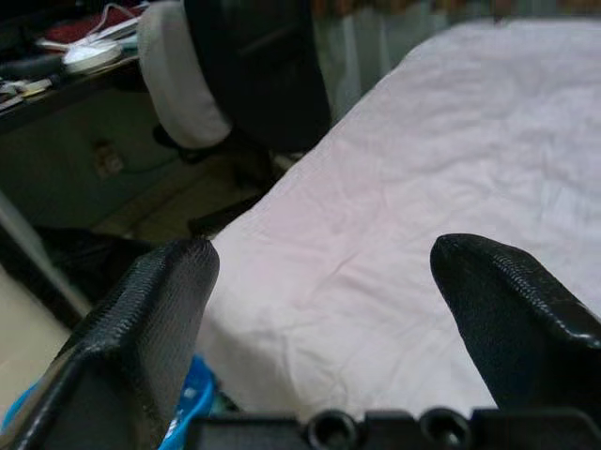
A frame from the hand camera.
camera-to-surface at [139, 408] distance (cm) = 6.6
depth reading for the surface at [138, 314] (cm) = 6.4
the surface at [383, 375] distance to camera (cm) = 34.7
